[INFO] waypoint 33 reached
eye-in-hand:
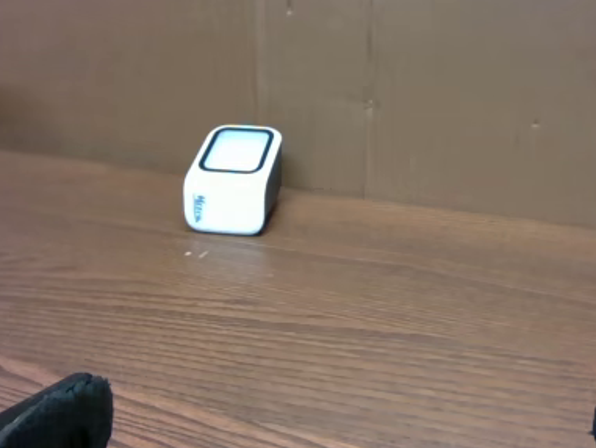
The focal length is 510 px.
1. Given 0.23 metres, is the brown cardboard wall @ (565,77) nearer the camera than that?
No.
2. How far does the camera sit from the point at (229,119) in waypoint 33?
Approx. 0.686 metres.
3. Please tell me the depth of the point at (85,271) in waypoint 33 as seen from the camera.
Approx. 0.502 metres.
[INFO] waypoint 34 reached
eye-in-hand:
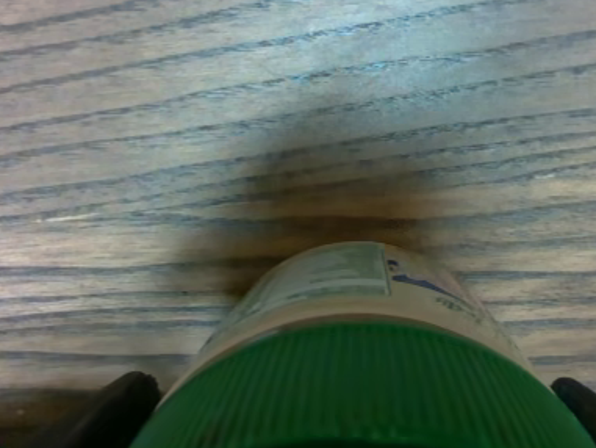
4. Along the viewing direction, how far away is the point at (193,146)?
Approx. 0.123 metres.
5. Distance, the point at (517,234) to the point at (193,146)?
Approx. 0.080 metres.
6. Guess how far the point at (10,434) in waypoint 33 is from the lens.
Approx. 0.075 metres.
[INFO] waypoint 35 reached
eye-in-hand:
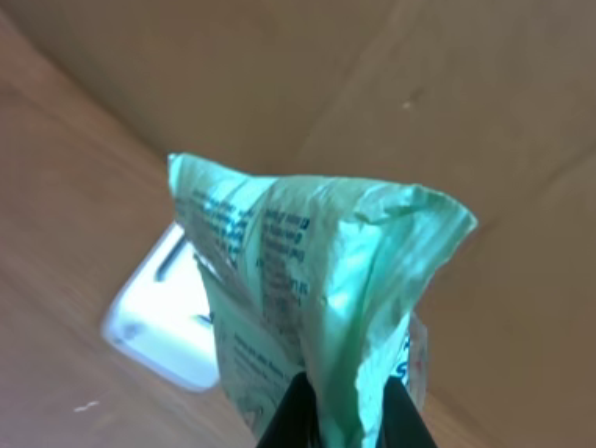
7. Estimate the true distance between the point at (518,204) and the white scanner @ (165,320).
Approx. 0.247 metres.
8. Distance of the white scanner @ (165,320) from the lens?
Approx. 0.356 metres.
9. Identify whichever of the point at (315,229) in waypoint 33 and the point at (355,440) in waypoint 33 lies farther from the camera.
The point at (315,229) in waypoint 33.
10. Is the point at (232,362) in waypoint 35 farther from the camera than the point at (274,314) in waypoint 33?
No.
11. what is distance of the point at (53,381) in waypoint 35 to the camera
Approx. 0.370 metres.
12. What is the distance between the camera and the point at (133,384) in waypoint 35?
Approx. 0.387 metres.
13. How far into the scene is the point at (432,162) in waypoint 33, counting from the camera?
Approx. 0.599 metres.
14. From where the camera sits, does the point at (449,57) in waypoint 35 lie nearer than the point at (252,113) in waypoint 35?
Yes.
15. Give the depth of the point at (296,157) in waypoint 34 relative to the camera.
Approx. 0.120 metres.
